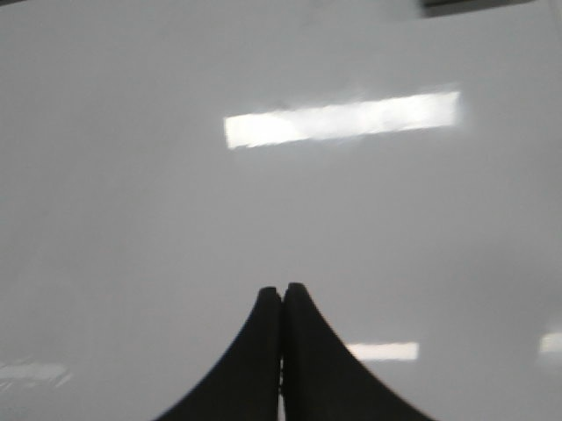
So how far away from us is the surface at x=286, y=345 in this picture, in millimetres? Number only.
91
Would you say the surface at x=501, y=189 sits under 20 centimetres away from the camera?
No.
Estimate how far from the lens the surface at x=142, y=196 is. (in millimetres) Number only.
403
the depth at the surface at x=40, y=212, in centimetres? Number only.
41.0
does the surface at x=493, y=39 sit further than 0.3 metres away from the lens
Yes.
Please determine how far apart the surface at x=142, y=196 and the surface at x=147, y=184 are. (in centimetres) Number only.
1.2
